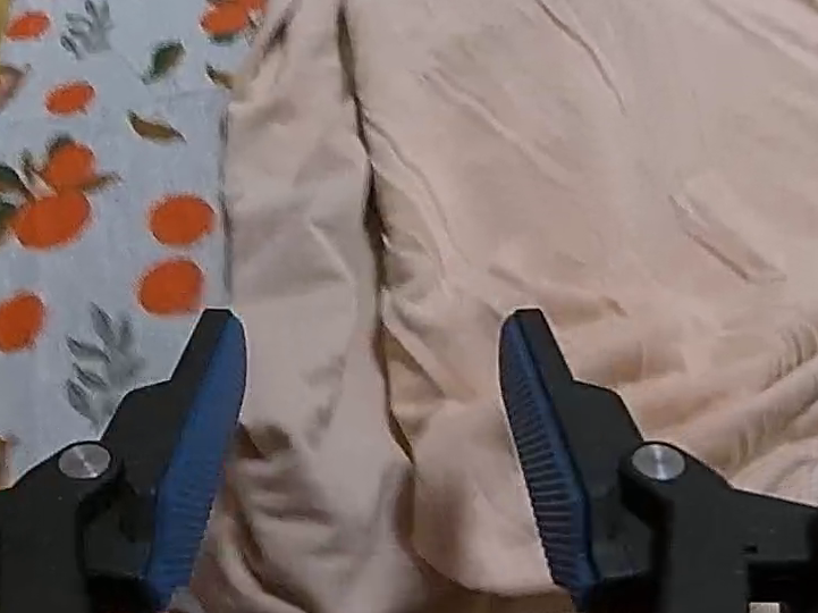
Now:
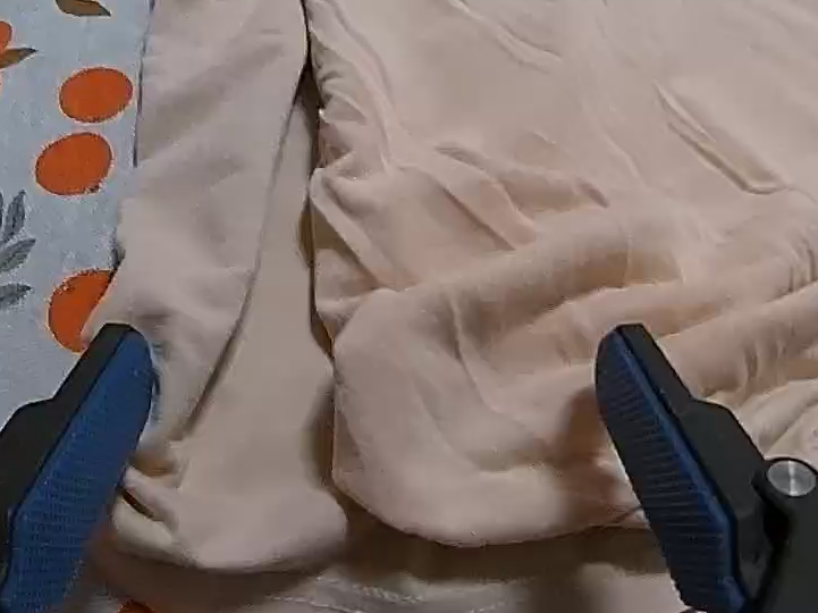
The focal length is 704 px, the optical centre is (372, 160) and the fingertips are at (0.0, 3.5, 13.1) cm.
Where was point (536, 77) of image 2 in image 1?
[564, 196]
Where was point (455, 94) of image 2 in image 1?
[498, 220]
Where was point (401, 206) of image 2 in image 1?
[458, 326]
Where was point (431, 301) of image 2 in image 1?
[488, 411]
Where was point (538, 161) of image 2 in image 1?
[568, 279]
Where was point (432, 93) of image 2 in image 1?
[479, 220]
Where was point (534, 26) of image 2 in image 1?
[562, 143]
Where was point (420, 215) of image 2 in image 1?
[475, 334]
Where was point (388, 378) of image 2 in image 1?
[455, 475]
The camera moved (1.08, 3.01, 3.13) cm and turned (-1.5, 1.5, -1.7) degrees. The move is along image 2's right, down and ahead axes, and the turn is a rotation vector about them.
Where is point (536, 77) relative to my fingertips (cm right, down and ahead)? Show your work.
In image 1: (564, 196)
Lens distortion: small
Corrected for the turn = (564, 196) rotated by (1.5, -1.5, 1.7) degrees = (543, 183)
Shift in y = 183 - 77 = 106 px
Pixels from centre = 183 - 160 = 23 px
Depth = (focal length · move down - pixels from centre · move ahead) / shift = (704 · 3.01 - 23 · 3.13) / 106 = (2119.04 - 71.99) / 106 = 2047.05 / 106 = 19.3 cm
Right of the camera = (x - centre x) · depth / focal length = (536 - 372) · 19.3 / 704 = 4.5 cm
Down from the camera = (y - centre y) · depth / focal length = (77 - 160) · 19.3 / 704 = -2.3 cm
From the fingertips = (right, down, depth) - fingertips = (4.5, -2.3, 19.3) - (0.0, 3.5, 13.1) = (4.5, -5.8, 6.2) cm
Between the fingers? no
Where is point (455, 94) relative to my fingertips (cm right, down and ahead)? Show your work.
In image 1: (498, 220)
Lens distortion: small
Corrected for the turn = (498, 220) rotated by (1.5, -1.5, 1.7) degrees = (477, 205)
Shift in y = 205 - 94 = 111 px
Pixels from centre = 205 - 160 = 45 px
Depth = (focal length · move down - pixels from centre · move ahead) / shift = (704 · 3.01 - 45 · 3.13) / 111 = (2119.04 - 140.85) / 111 = 1978.19 / 111 = 17.8 cm
Right of the camera = (x - centre x) · depth / focal length = (455 - 372) · 17.8 / 704 = 2.1 cm
Down from the camera = (y - centre y) · depth / focal length = (94 - 160) · 17.8 / 704 = -1.7 cm
From the fingertips = (right, down, depth) - fingertips = (2.1, -1.7, 17.8) - (0.0, 3.5, 13.1) = (2.1, -5.2, 4.7) cm
Between the fingers? no
